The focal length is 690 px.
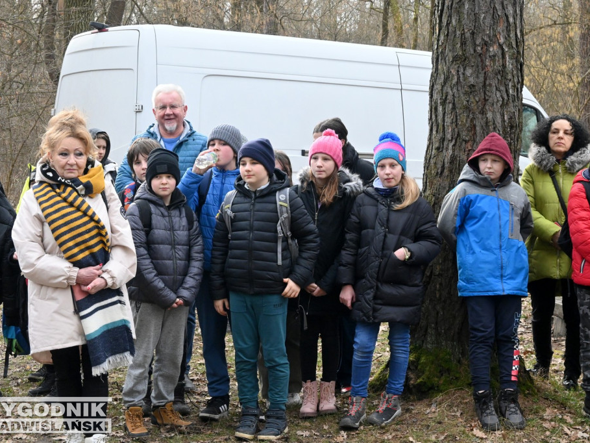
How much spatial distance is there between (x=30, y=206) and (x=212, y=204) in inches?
52.8

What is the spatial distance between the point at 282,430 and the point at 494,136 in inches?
94.2

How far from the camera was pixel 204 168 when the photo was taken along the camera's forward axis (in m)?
4.59

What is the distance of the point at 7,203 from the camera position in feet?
17.8

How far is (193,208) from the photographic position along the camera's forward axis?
4867 mm

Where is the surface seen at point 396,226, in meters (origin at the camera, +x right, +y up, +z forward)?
(0.67, -0.03, 4.55)

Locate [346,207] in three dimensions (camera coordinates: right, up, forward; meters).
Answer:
(0.36, 0.10, 4.84)

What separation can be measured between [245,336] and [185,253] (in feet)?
2.21

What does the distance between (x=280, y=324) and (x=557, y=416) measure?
2.01m

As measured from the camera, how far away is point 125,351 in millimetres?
3972

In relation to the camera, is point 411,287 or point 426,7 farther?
point 426,7

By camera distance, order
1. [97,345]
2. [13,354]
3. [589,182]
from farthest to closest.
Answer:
[13,354] > [589,182] > [97,345]

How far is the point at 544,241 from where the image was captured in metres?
5.15

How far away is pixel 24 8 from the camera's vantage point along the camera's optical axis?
12052 millimetres

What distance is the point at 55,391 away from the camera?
5.23 metres

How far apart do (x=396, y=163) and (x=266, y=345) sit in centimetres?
150

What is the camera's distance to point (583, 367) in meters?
4.61

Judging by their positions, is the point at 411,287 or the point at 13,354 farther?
the point at 13,354

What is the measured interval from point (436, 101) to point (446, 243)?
3.44ft

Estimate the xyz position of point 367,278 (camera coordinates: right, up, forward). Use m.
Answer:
(0.48, -0.38, 4.53)

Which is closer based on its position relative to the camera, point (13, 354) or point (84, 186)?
point (84, 186)

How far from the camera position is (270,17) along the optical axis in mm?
15358

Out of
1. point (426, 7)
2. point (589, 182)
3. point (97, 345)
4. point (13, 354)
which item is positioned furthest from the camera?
point (426, 7)
